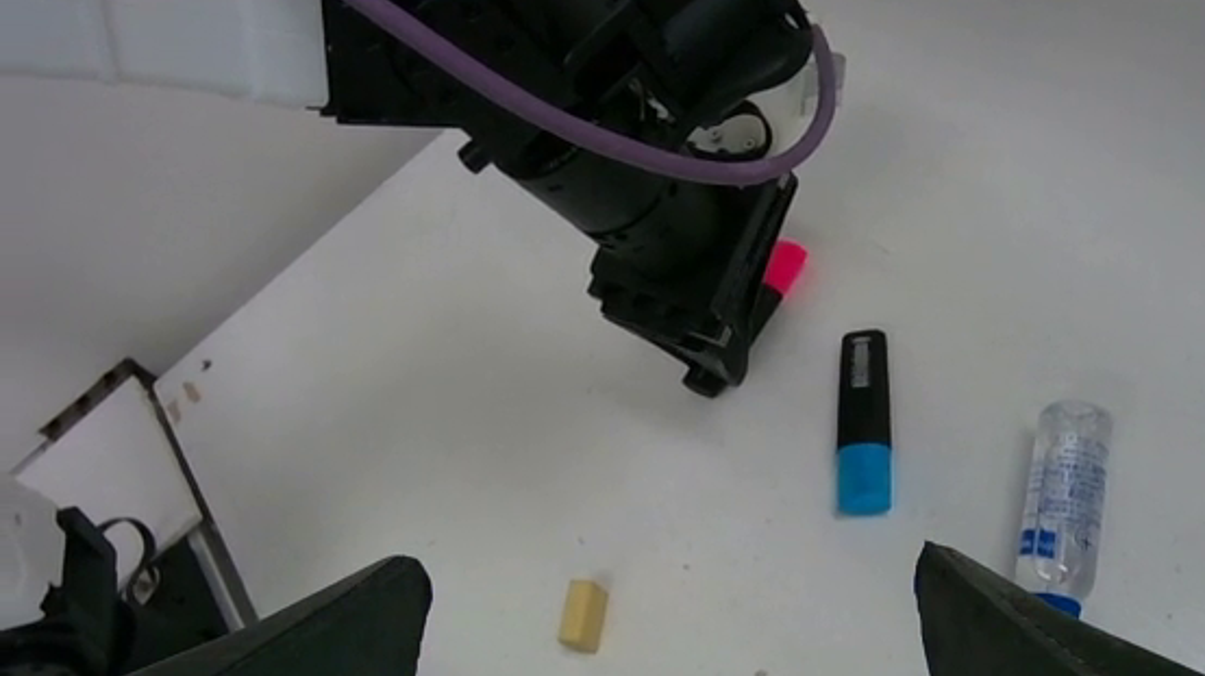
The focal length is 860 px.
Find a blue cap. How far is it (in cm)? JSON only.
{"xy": [862, 464], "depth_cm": 41.7}
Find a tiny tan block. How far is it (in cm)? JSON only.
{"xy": [581, 622], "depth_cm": 42.4}
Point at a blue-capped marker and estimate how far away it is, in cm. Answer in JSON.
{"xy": [862, 416], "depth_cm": 43.1}
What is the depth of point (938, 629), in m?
0.138
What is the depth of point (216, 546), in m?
0.572
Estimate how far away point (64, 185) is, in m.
0.605
